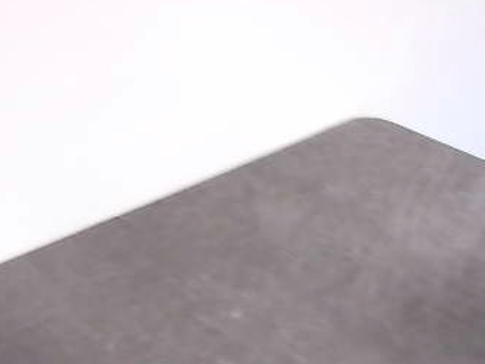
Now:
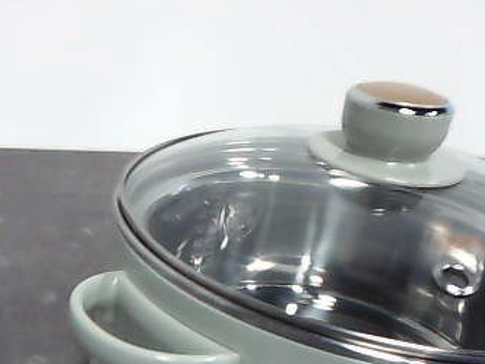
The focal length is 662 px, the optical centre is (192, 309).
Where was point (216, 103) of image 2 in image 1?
[25, 205]
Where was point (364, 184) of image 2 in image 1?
out of view
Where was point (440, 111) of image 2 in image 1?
out of view
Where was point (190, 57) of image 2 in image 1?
out of view
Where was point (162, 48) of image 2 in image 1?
out of view
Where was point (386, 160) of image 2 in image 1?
out of view
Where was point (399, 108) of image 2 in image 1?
out of view
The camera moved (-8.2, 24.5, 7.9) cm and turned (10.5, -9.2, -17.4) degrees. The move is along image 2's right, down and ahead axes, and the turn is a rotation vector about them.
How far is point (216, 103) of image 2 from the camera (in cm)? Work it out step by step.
Same point in image 1: (25, 205)
Lens distortion: small
Without the rotation = (25, 205) rotated by (-10.5, 9.2, 17.4) degrees = (154, 299)
Shift in y = 299 - 103 = 196 px
Pixels from centre = 299 - 309 = -10 px
Depth = (focal length * move down - pixels from centre * move ahead) / shift = (662 * 24.5 - (-10) * 7.9) / 196 = (16219 - (-79)) / 196 = 16298 / 196 = 83.2 cm
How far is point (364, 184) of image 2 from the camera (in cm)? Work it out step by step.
Same point in image 1: out of view, so can't triangulate
Estimated depth: about 29.9 cm
